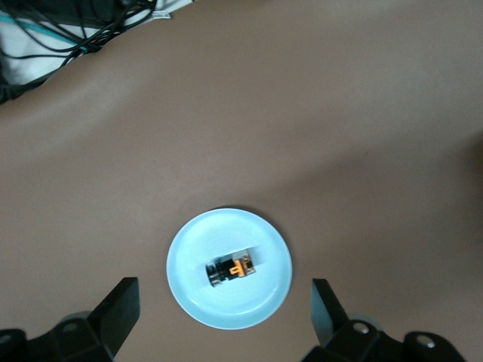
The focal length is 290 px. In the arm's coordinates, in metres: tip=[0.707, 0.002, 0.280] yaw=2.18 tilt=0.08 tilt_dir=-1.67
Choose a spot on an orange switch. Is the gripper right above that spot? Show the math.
Orange switch: pixel (231, 270)
Spot straight below the gripper: (248, 219)
Gap right in the picture ≈ -0.024 m
Gap up in the picture ≈ -0.067 m
Picture right, in the arm's axes = (cos(yaw), sin(yaw)) = (cos(2.18), sin(2.18)) = (-0.572, 0.820)
Picture up, in the arm's axes = (-sin(yaw), cos(yaw)) = (-0.820, -0.572)
Move = gap right × picture right + gap up × picture up = -0.024 × (-0.572, 0.820) + (-0.067) × (-0.820, -0.572) = (0.069, 0.019) m
Target = tip + move = (0.707, 0.002) + (0.069, 0.019) = (0.776, 0.021) m
Length of the move = √(0.069² + 0.019²) = 0.072 m
Lined up (within 0.02 m)? 0.072 ≥ 0.02, so no
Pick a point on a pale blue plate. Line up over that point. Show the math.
Pale blue plate: pixel (189, 294)
Spot straight below the gripper: (248, 219)
Gap right in the picture ≈ -0.093 m
Gap up in the picture ≈ -0.116 m
Picture right, in the arm's axes = (cos(yaw), sin(yaw)) = (cos(2.18), sin(2.18)) = (-0.572, 0.820)
Picture up, in the arm's axes = (-sin(yaw), cos(yaw)) = (-0.820, -0.572)
Move = gap right × picture right + gap up × picture up = -0.093 × (-0.572, 0.820) + (-0.116) × (-0.820, -0.572) = (0.148, -0.010) m
Target = tip + move = (0.707, 0.002) + (0.148, -0.010) = (0.855, -0.008) m
Length of the move = √(0.148² + (-0.010)²) = 0.148 m
Already lined up (within 0.02 m)? 0.148 ≥ 0.02, so no
